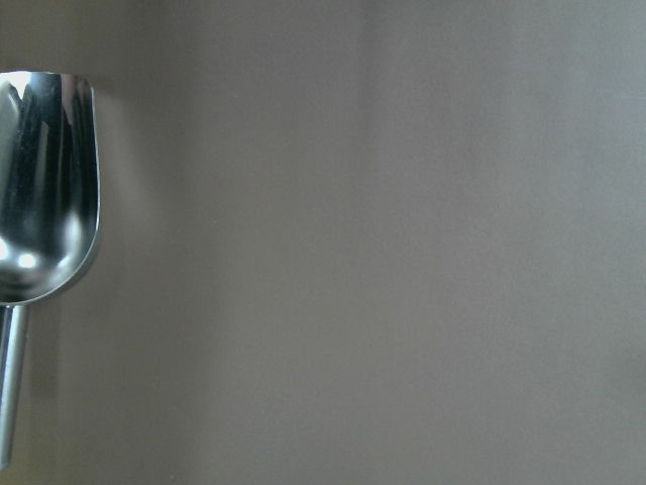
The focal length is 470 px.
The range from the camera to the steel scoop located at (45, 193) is 0.294 m.
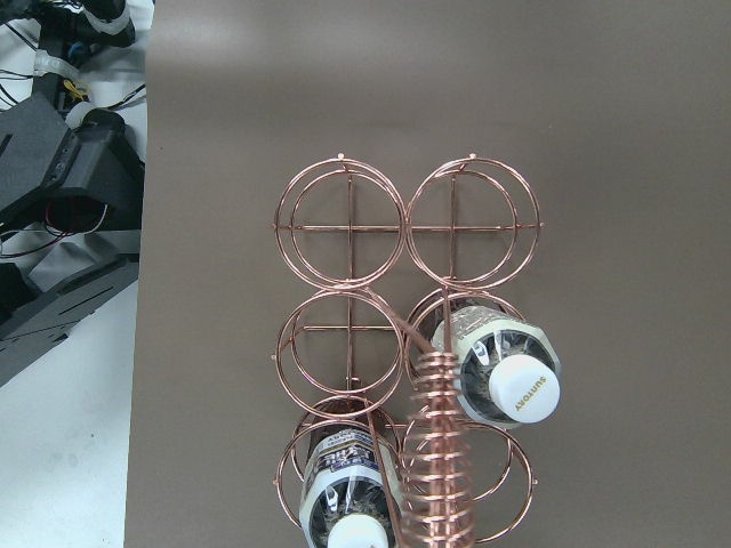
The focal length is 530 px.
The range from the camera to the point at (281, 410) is 0.475 m.
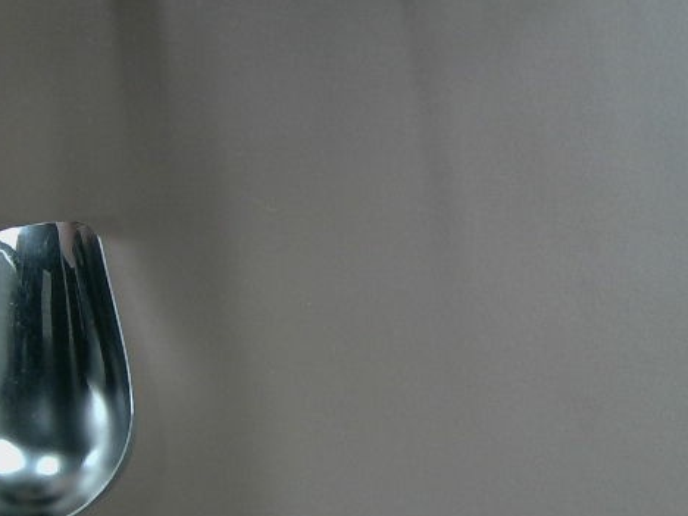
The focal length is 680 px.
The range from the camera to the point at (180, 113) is 0.359 m.
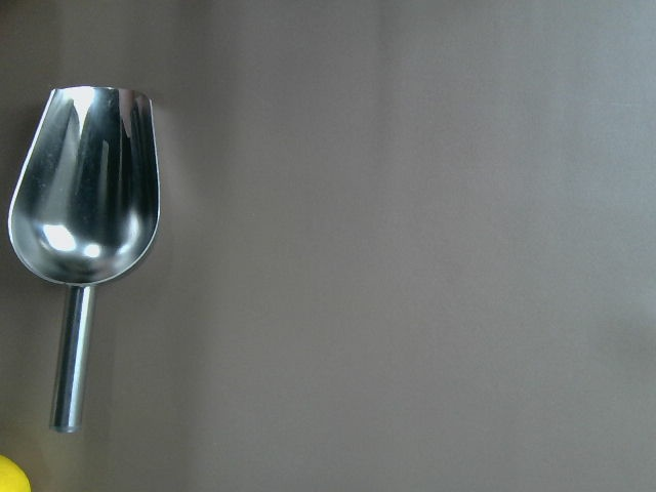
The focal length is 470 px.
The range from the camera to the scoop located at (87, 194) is 0.337 m.
